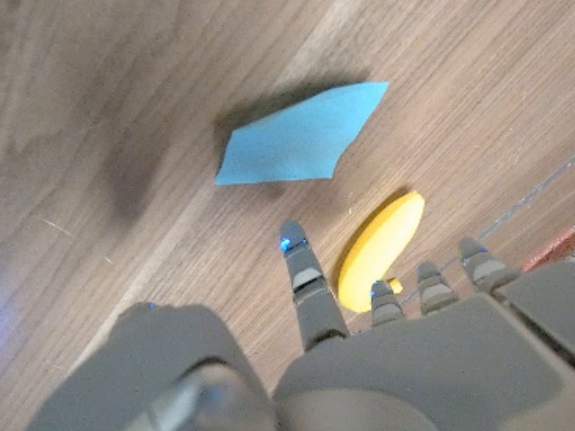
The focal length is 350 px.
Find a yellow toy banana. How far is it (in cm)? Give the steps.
Pixel: (381, 245)
Edge pixels: (355, 235), (396, 259)
Apparent span = √((396 − 355)² + (259 − 235)²) = 48 px
Physical span ≈ 4.2 cm
Depth = focal length × physical span / apparent span = 350 × 4.2 / 48 = 30.6 cm
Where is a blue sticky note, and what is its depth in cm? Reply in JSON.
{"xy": [300, 135], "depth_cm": 19.4}
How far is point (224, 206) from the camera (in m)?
0.213
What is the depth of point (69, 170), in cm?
15.6
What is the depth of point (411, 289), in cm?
47.4
